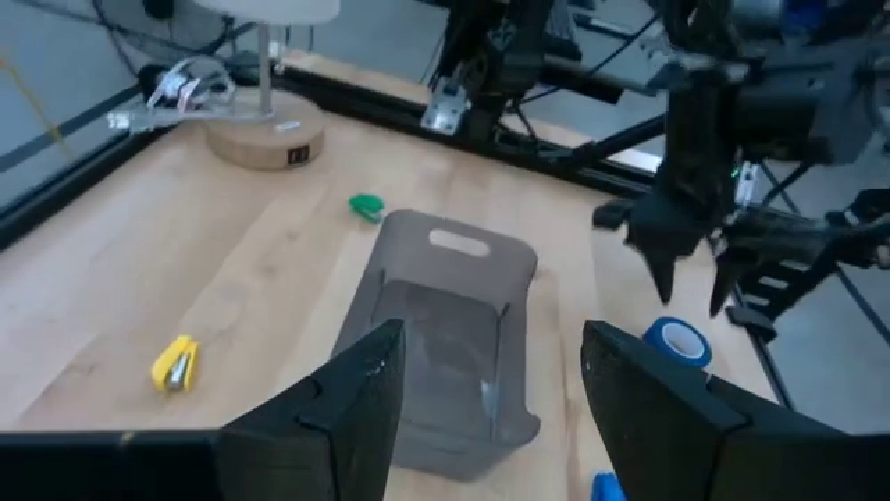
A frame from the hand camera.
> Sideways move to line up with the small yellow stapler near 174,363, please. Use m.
0.207 m left
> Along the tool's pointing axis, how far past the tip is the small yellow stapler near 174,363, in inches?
Roughly 7.0 in
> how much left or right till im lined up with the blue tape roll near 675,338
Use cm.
21.5 cm right
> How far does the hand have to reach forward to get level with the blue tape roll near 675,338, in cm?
Roughly 29.7 cm
